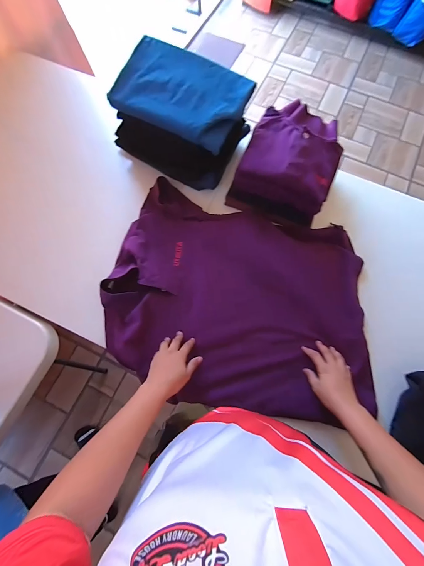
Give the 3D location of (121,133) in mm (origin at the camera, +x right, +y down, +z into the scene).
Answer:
(-244, -401, 666)

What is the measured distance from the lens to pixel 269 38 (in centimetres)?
203.9

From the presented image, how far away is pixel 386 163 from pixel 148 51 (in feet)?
5.738

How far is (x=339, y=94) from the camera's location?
6.092 ft

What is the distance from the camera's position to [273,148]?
1.904 feet

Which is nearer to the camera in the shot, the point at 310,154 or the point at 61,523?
the point at 61,523

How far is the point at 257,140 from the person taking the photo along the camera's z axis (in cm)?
60.8

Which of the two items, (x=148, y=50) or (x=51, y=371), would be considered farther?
(x=51, y=371)

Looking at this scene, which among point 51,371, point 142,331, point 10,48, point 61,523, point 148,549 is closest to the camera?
point 148,549

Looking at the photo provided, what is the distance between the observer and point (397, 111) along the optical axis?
1.771 m

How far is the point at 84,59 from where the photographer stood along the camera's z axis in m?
1.071

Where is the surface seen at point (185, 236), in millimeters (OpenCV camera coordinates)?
(-71, -124, 670)

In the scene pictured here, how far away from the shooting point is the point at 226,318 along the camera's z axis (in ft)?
2.085

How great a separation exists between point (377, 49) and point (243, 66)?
1077 mm

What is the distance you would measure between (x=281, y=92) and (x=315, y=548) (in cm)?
234.4

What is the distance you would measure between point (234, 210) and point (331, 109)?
178.9 cm

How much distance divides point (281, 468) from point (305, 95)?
2.326m

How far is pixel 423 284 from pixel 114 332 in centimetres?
96.1

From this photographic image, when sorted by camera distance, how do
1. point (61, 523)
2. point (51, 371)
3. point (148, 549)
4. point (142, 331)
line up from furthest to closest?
point (51, 371), point (142, 331), point (61, 523), point (148, 549)

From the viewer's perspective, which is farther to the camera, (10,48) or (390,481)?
(10,48)

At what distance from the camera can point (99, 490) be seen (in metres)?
0.325

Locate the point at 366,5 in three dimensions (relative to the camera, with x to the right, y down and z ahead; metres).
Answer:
(1.138, -2.037, 1.826)

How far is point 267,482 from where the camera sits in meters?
0.221
